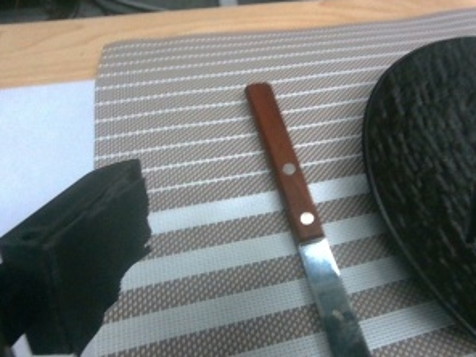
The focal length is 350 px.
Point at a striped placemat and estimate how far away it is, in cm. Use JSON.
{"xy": [214, 301], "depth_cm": 14.5}
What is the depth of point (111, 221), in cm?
7.6
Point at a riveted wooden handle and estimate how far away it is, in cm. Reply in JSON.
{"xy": [303, 216], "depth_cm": 15.9}
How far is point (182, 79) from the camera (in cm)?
21.8
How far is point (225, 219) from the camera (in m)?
0.166
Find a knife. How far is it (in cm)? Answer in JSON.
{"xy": [338, 317], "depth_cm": 14.0}
